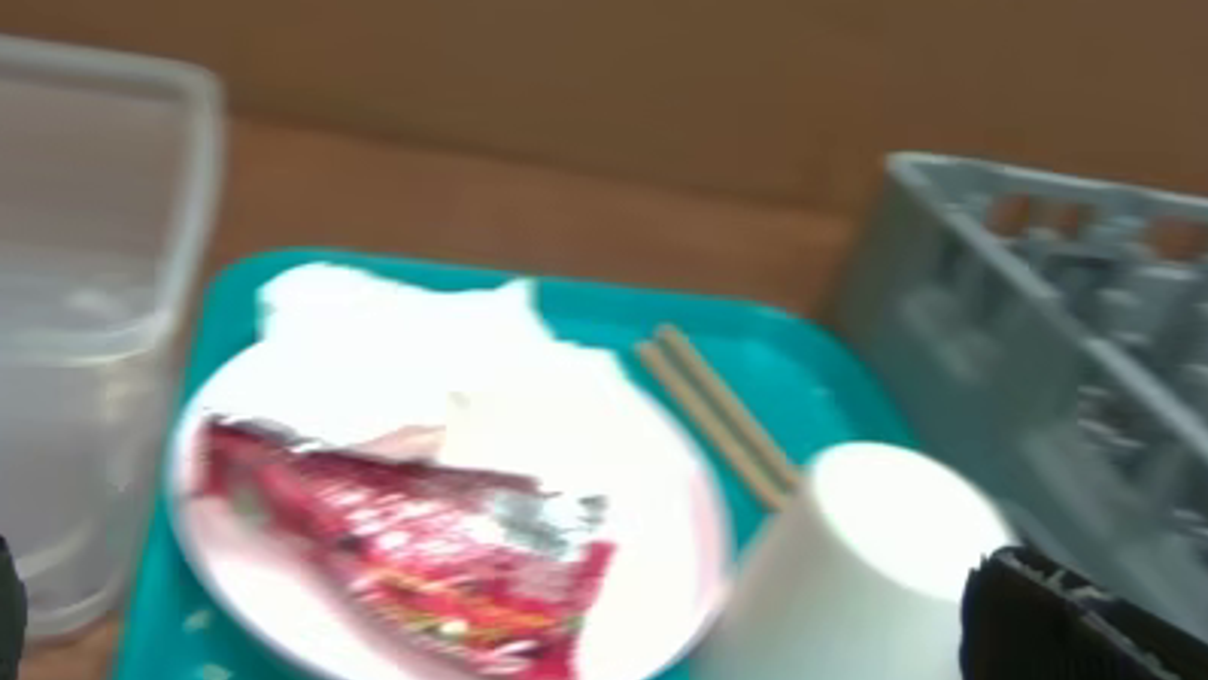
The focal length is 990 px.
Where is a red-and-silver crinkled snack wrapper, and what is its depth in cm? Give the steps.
Position in the image: (465, 554)
Opposite edges: (239, 507), (593, 602)
Apparent size = √((593 - 239)² + (602 - 507)²) = 367 px
Actual size ≈ 10.9 cm
Distance from the camera = focal length · actual size / apparent size = 990 · 10.9 / 367 = 29.4 cm
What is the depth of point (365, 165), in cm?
57.4
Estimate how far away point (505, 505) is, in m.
0.304
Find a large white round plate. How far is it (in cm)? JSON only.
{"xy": [660, 596], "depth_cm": 32.3}
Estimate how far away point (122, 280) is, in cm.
39.9
